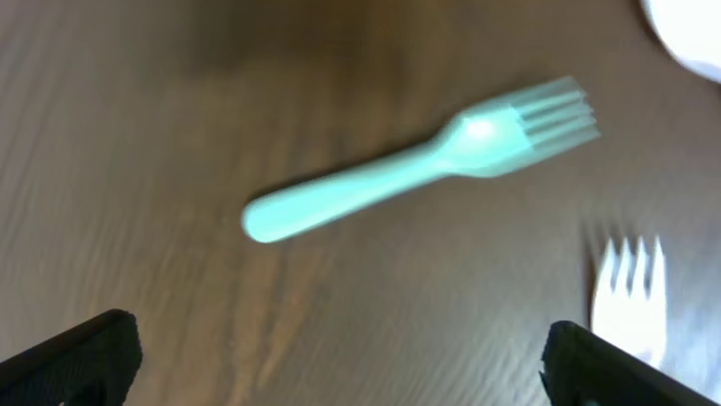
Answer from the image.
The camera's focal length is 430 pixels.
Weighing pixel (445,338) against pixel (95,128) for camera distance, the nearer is pixel (445,338).
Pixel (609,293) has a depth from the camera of 0.18 m.
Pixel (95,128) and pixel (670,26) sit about 0.28 m from each other.
